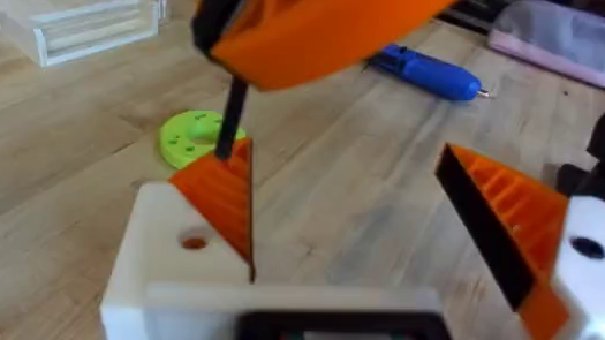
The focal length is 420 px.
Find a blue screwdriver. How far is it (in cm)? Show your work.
Location: (436, 75)
Endpoints: (424, 89), (435, 59)
Span in the image = sqrt((435 - 424)^2 + (89 - 59)^2) = 32 px
Actual span: about 4.5 cm
Distance = focal length * actual span / span in the image = 420 * 4.5 / 32 = 59.1 cm
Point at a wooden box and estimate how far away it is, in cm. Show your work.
Location: (63, 23)
Endpoints: (4, 34), (156, 10)
Span in the image = sqrt((156 - 4)^2 + (34 - 10)^2) = 154 px
Actual span: about 21.0 cm
Distance = focal length * actual span / span in the image = 420 * 21.0 / 154 = 57.3 cm
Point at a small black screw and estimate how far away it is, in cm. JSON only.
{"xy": [589, 248], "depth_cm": 10.7}
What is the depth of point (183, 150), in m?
0.413
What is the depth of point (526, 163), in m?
0.514
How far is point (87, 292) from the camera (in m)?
0.303
